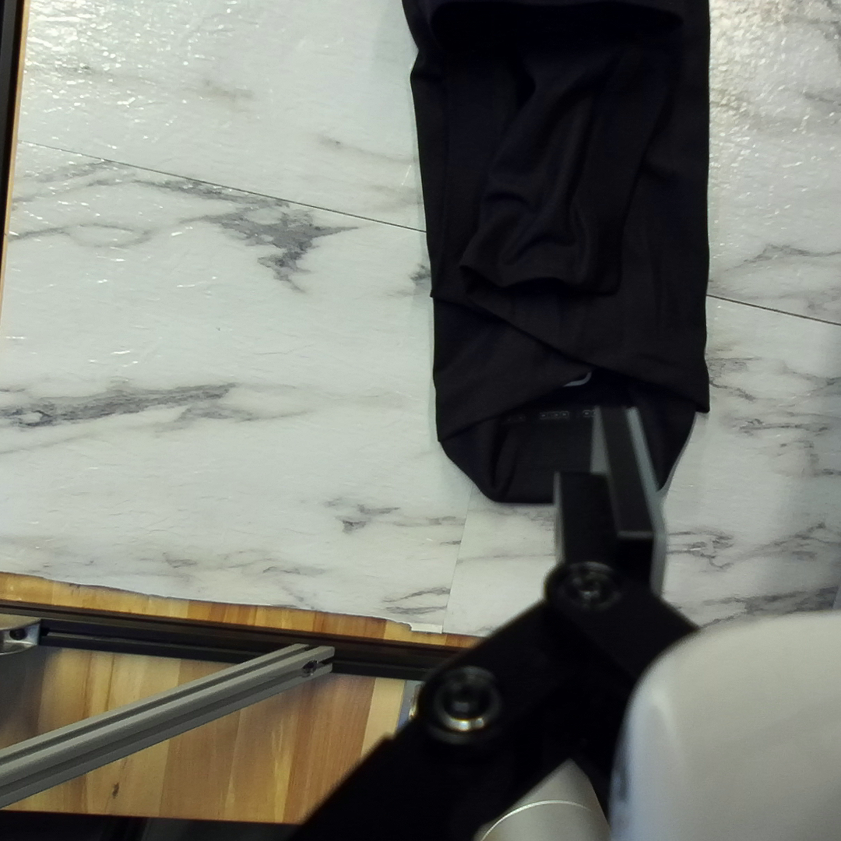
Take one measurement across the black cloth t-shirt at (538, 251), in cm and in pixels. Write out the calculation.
Physical size ≈ 18.7 cm
Edges: (429, 251), (707, 251)
Apparent size = 707 - 429 = 278 px
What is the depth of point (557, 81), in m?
0.478
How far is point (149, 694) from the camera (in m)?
0.572
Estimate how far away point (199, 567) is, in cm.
55.4
